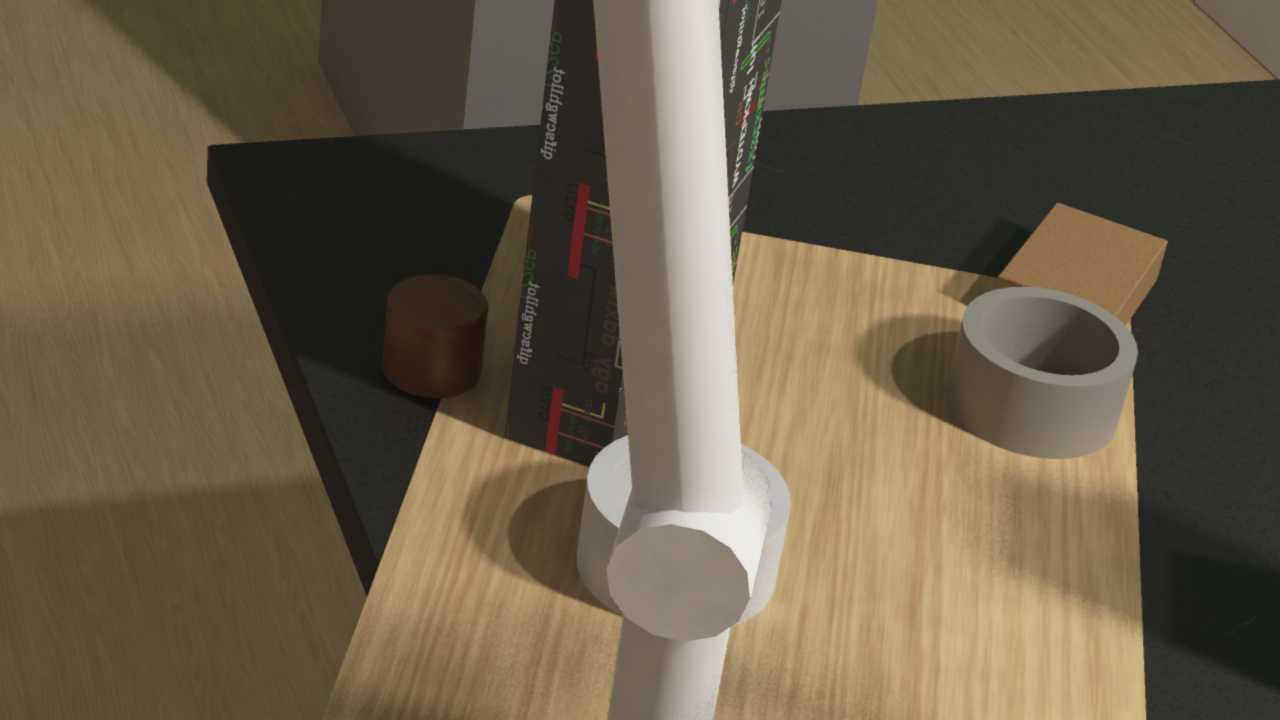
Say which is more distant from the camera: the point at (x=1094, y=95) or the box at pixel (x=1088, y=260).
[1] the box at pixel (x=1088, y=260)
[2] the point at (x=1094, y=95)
[2]
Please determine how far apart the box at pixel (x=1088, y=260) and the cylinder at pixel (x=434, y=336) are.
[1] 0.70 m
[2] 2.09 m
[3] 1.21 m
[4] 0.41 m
[4]
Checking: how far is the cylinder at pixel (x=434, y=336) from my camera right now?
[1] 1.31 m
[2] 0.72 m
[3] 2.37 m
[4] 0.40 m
[1]
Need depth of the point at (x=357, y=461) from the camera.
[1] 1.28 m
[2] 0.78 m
[1]
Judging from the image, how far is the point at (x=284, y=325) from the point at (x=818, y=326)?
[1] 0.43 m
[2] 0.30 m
[2]
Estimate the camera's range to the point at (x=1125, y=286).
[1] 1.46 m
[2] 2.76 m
[1]
